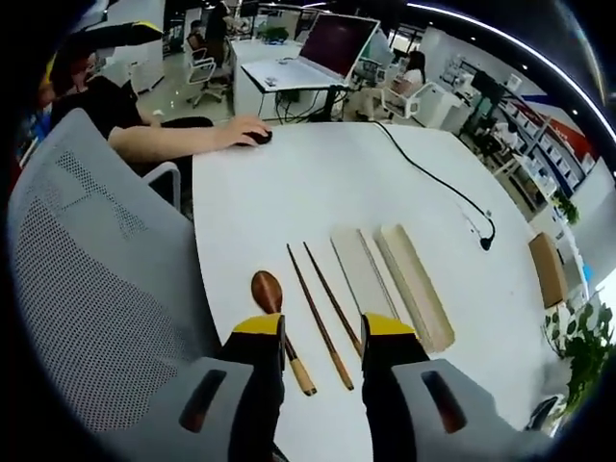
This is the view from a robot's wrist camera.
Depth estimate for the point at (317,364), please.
around 21.6 cm
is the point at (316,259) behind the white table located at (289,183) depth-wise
no
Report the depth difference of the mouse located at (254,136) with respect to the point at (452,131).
around -298.2 cm
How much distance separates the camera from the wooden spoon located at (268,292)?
around 25.1 cm
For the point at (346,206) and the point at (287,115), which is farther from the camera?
the point at (287,115)
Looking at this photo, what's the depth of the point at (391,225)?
around 35.3 cm
